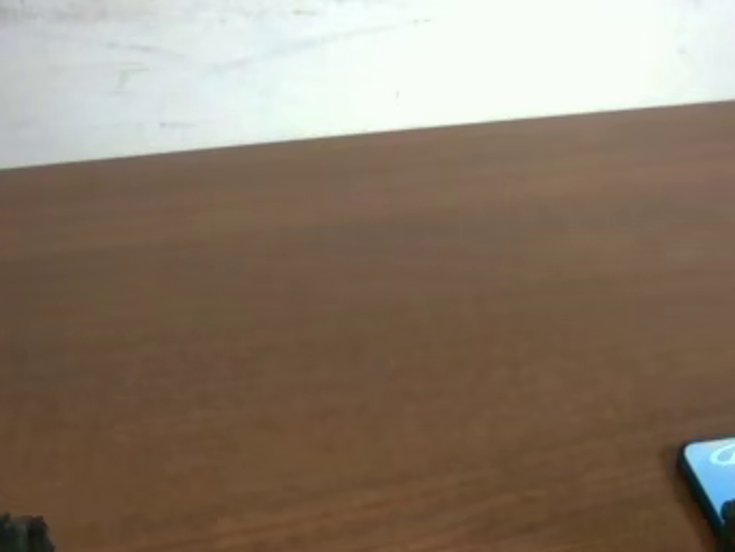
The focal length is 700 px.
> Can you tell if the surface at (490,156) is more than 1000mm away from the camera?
No.
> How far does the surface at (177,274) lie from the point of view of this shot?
Roughly 449mm.
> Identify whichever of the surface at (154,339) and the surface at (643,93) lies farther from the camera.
The surface at (643,93).
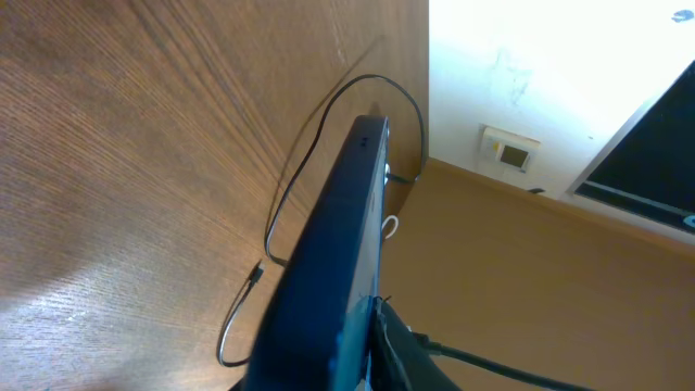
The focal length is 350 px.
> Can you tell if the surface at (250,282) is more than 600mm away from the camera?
No.
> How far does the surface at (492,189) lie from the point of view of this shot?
Roughly 970mm.
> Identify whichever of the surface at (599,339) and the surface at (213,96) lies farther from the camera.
The surface at (599,339).
